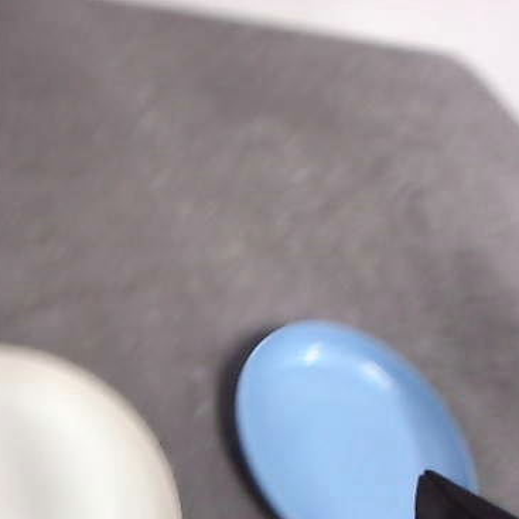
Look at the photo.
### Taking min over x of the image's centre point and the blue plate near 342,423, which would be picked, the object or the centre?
the centre

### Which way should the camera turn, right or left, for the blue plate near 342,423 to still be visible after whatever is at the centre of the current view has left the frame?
right

